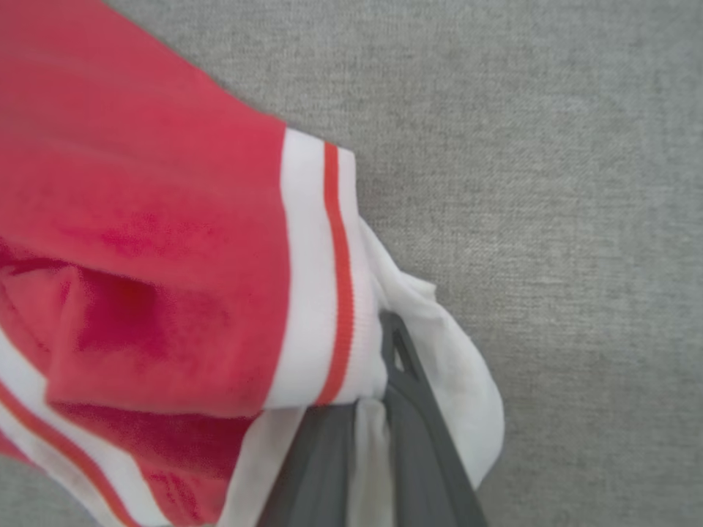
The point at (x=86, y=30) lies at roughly 119 millimeters from the camera.
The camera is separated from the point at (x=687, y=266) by 96 millimeters.
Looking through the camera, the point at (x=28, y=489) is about 114 millimeters away.
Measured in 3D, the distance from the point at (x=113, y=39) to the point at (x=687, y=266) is 188 millimeters.
